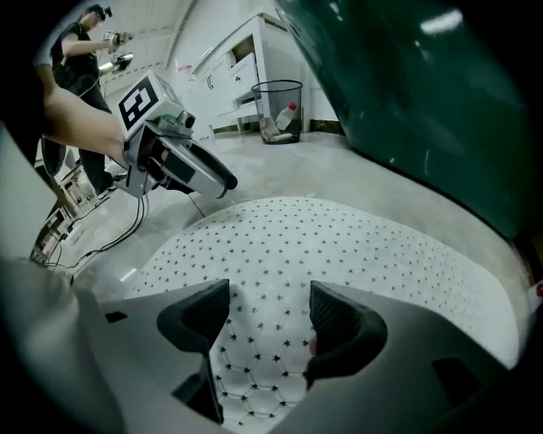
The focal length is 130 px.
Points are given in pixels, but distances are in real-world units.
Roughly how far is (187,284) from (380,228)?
9.40 inches

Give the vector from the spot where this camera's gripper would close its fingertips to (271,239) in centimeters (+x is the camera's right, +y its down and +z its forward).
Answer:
(1.0, -2.7, 3.9)

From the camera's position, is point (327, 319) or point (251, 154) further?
point (251, 154)

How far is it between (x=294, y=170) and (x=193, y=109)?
1.972 meters

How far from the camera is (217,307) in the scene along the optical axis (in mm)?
87

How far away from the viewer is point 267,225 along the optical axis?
16.2cm

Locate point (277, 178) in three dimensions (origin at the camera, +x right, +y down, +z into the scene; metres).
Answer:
(0.016, -0.084, 0.270)

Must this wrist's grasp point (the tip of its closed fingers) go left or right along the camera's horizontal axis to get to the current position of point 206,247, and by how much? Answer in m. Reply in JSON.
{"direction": "left", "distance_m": 0.069}

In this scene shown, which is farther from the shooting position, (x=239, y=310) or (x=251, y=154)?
(x=251, y=154)

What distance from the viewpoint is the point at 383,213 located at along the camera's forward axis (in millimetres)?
161

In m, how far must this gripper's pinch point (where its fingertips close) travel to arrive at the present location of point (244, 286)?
0.020

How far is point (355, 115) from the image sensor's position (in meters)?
0.275

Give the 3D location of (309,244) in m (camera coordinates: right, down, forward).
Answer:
(0.043, 0.030, 0.135)

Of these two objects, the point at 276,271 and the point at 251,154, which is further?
the point at 251,154

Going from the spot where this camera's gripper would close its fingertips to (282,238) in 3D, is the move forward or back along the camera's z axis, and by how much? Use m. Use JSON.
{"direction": "forward", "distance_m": 0.038}

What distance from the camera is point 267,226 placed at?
0.161 meters

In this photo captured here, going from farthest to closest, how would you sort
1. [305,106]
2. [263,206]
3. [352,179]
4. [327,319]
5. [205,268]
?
[305,106] → [352,179] → [263,206] → [205,268] → [327,319]

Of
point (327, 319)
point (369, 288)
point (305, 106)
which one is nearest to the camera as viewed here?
point (327, 319)

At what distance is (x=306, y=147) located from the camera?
45.4cm

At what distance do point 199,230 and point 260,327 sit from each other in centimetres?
14.1

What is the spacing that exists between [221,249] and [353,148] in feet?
1.925

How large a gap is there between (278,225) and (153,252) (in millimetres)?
191

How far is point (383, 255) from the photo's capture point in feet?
0.361

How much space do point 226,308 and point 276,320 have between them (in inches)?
1.74

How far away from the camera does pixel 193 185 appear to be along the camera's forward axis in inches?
5.25

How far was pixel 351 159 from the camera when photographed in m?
0.335

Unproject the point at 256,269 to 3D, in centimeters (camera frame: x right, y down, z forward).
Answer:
(-1.3, 5.2, 12.1)
